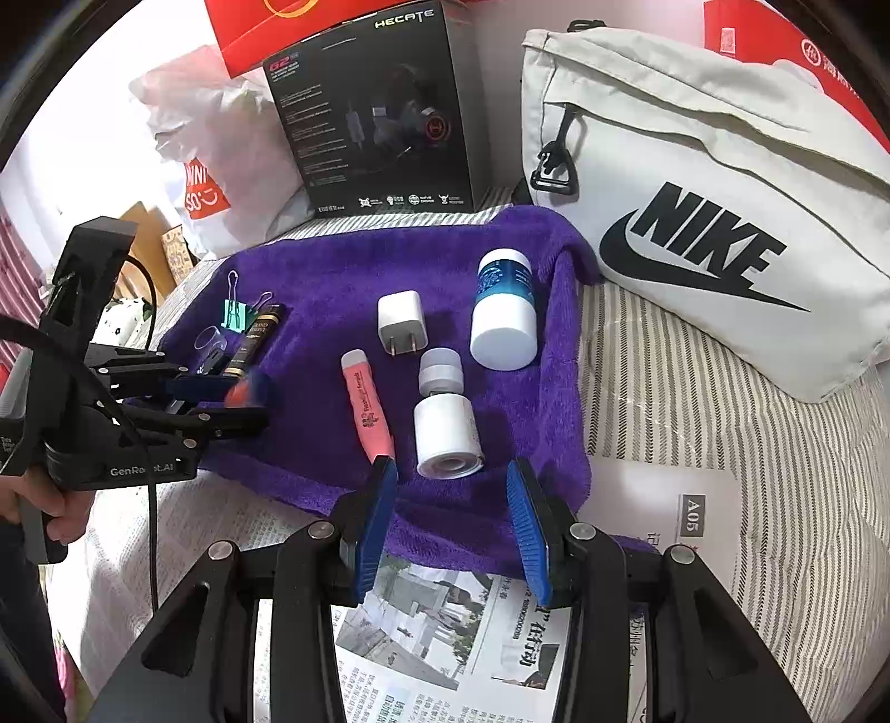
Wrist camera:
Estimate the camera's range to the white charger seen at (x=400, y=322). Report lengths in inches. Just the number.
7.7

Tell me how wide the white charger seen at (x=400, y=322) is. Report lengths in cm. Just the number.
2.7

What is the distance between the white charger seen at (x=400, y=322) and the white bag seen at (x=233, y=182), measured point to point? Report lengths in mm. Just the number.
304

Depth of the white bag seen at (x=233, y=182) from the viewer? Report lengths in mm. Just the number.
284

